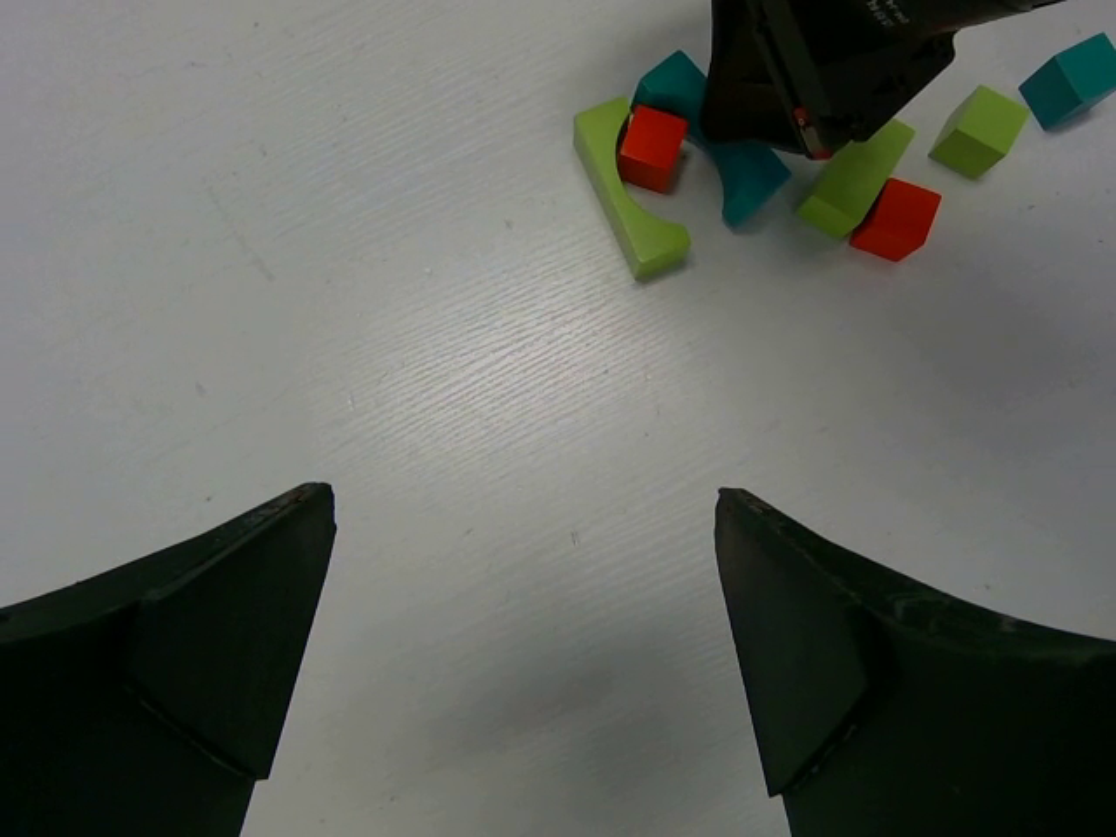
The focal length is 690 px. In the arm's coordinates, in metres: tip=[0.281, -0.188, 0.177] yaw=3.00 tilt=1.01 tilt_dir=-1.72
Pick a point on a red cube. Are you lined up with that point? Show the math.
Red cube: at (656, 131)
Going straight down, the gripper lands at: (534, 505)
Offset right in the picture ≈ 0.054 m
Offset up in the picture ≈ 0.164 m
Picture right, in the arm's axes = (cos(yaw), sin(yaw)) = (cos(3.00), sin(3.00)) = (-0.990, 0.141)
Picture up, in the arm's axes = (-sin(yaw), cos(yaw)) = (-0.141, -0.990)
Move = offset right × picture right + offset up × picture up = 0.054 × (-0.990, 0.141) + 0.164 × (-0.141, -0.990) = (-0.077, -0.155) m
Goal = tip + move = (0.281, -0.188) + (-0.077, -0.155) = (0.204, -0.343) m
Distance to move = √((-0.077)² + (-0.155)²) = 0.173 m
Lined up (within 0.02 m)? 0.173 ≥ 0.02, so no
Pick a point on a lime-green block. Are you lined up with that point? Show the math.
Lime-green block: at (653, 243)
Going straight down, the gripper lands at: (534, 505)
Offset right in the picture ≈ 0.053 m
Offset up in the picture ≈ 0.114 m
Picture right, in the arm's axes = (cos(yaw), sin(yaw)) = (cos(3.00), sin(3.00)) = (-0.990, 0.141)
Picture up, in the arm's axes = (-sin(yaw), cos(yaw)) = (-0.141, -0.990)
Move = offset right × picture right + offset up × picture up = 0.053 × (-0.990, 0.141) + 0.114 × (-0.141, -0.990) = (-0.069, -0.105) m
Goal = tip + move = (0.281, -0.188) + (-0.069, -0.105) = (0.212, -0.293) m
Distance to move = √((-0.069)² + (-0.105)²) = 0.126 m
Lined up (within 0.02 m)? 0.126 ≥ 0.02, so no
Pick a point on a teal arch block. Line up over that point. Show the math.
Teal arch block: at (754, 173)
Going straight down, the gripper lands at: (534, 505)
Offset right in the picture ≈ 0.097 m
Offset up in the picture ≈ 0.145 m
Picture right, in the arm's axes = (cos(yaw), sin(yaw)) = (cos(3.00), sin(3.00)) = (-0.990, 0.141)
Picture up, in the arm's axes = (-sin(yaw), cos(yaw)) = (-0.141, -0.990)
Move = offset right × picture right + offset up × picture up = 0.097 × (-0.990, 0.141) + 0.145 × (-0.141, -0.990) = (-0.116, -0.130) m
Goal = tip + move = (0.281, -0.188) + (-0.116, -0.130) = (0.165, -0.318) m
Distance to move = √((-0.116)² + (-0.130)²) = 0.174 m
Lined up to begin with (within 0.02 m)? 0.174 ≥ 0.02, so no
